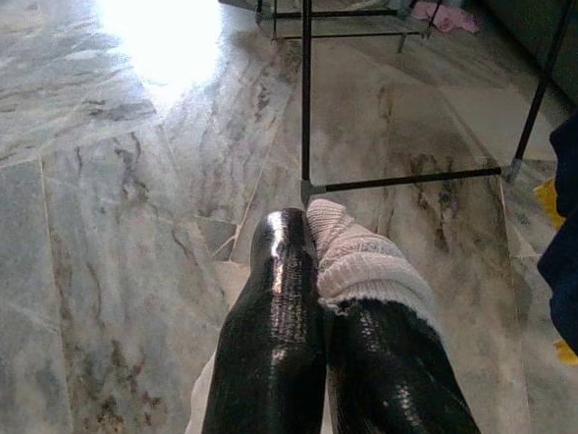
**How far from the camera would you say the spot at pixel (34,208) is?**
It's roughly 85.9 centimeters from the lens.

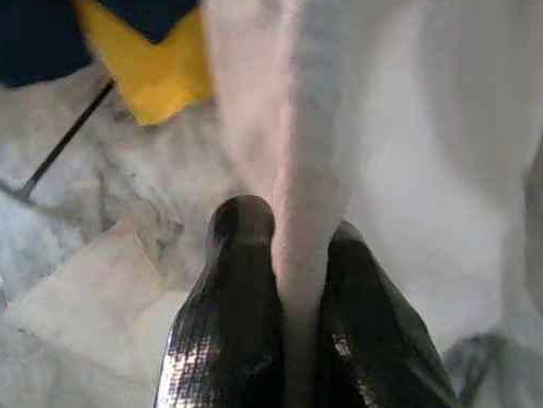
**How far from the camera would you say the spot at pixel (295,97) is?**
It's roughly 6.9 centimeters from the lens.

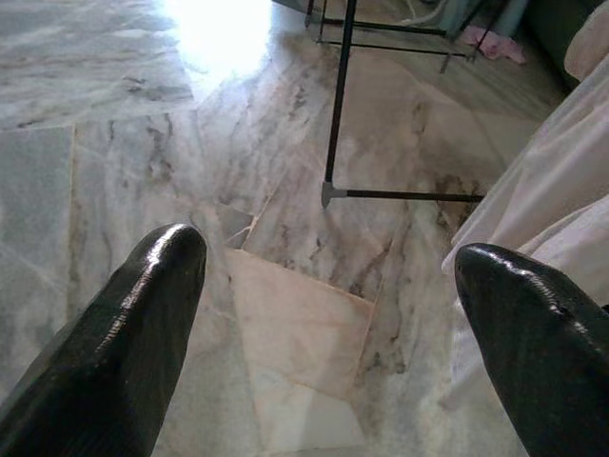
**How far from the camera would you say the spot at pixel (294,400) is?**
It's roughly 65.9 centimeters from the lens.

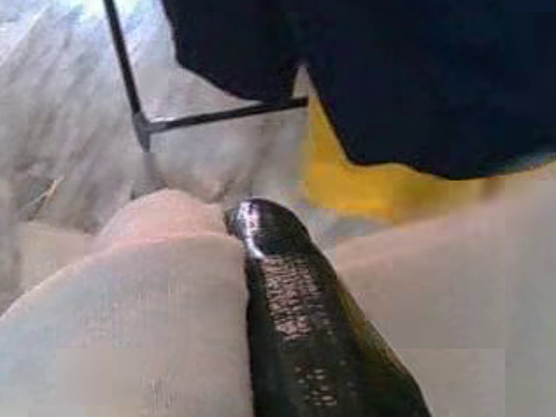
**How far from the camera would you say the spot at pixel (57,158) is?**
It's roughly 118.9 centimeters from the lens.

